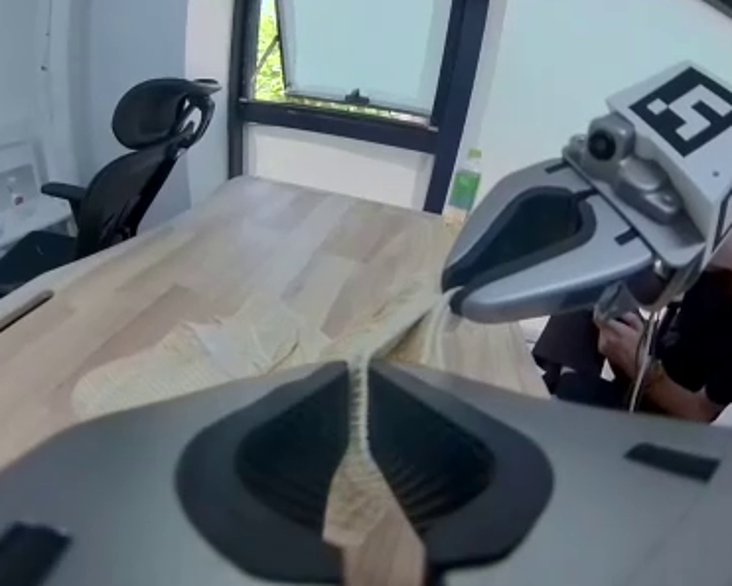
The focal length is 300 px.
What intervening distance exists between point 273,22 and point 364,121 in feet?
2.25

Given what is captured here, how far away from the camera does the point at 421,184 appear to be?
3.622 ft

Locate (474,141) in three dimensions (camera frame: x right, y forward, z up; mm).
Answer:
(409, 958, 540)

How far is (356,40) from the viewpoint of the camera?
0.98 m

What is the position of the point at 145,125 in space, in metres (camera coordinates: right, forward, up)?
(-0.430, 0.423, 0.300)

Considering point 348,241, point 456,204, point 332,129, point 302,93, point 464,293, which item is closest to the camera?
point 464,293

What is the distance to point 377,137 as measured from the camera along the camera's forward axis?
3.298 ft

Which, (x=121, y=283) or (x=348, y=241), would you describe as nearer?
(x=121, y=283)

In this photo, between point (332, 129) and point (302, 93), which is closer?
point (332, 129)

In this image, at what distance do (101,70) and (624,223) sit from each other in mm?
1714

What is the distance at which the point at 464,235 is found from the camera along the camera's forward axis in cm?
16.5

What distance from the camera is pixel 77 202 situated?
30.18 inches

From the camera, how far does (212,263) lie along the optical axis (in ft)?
1.51

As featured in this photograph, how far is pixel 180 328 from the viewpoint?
1.097ft

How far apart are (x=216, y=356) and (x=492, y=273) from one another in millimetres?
296

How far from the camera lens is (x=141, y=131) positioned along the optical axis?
41.8 cm

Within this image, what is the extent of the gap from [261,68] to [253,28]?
19.7cm

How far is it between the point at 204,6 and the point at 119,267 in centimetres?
97.5

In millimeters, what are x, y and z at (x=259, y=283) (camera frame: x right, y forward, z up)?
(-164, 446, 11)

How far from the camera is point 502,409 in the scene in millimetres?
74

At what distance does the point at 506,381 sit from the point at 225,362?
1.085ft

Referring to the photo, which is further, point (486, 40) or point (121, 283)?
point (486, 40)

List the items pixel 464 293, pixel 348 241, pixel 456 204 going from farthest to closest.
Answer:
1. pixel 456 204
2. pixel 348 241
3. pixel 464 293
